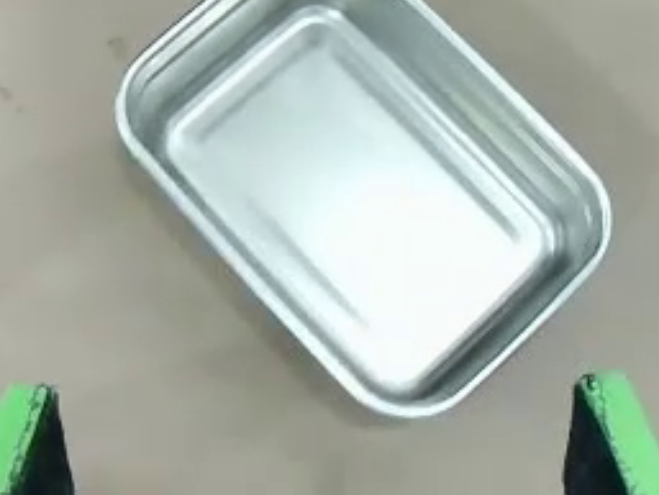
[request] How far is it from the spot at (83, 75) over to the spot at (119, 237), in metres? Format: JSON
[reply] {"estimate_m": 0.079}
[request] How far is it from the spot at (157, 447) over to the spot at (514, 21), in metres? Format: JSON
[reply] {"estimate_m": 0.252}
[request] How far is it from the spot at (216, 324) over to the spot at (250, 114), in metres? Format: JSON
[reply] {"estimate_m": 0.095}
[request] From where this photo was taken, how far away is the spot at (250, 114), in metres? Format: JSON
[reply] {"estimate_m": 0.413}
[request] the depth at the spot at (157, 447), in metres? Format: JSON
[reply] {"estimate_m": 0.390}
[request] Tell me the distance from the viewpoint to the spot at (216, 324). Measure in metres. Format: JSON
[reply] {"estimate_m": 0.399}
[request] From where this photo was taken, how far away is the spot at (514, 21), in metres? Format: JSON
[reply] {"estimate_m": 0.423}
